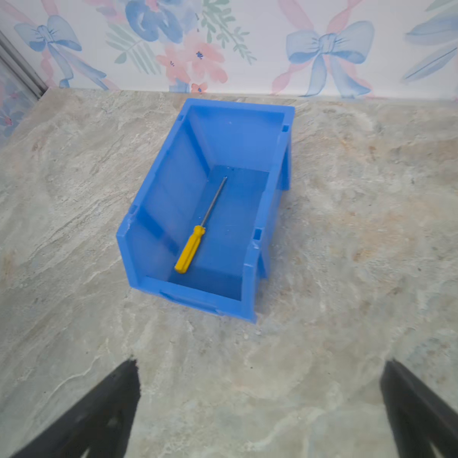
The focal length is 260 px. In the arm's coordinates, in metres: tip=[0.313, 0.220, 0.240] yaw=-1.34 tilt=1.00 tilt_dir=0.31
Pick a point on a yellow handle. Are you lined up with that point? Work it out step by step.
Yellow handle: at (189, 250)
Spot straight below the gripper: (287, 381)
Error right in the image: about -0.127 m
Error up in the image: about 0.153 m
Image right, in the arm's axes = (cos(yaw), sin(yaw)) = (cos(-1.34), sin(-1.34)) = (0.229, -0.973)
Image up, in the arm's axes = (-sin(yaw), cos(yaw)) = (0.973, 0.229)
Move = error right * image right + error up * image up = -0.127 * (0.229, -0.973) + 0.153 * (0.973, 0.229) = (0.120, 0.159) m
Goal = tip + move = (0.313, 0.220) + (0.120, 0.159) = (0.433, 0.379) m
Length of the move = sqrt(0.120^2 + 0.159^2) = 0.199 m
Lined up (within 0.02 m)? 0.199 >= 0.02, so no
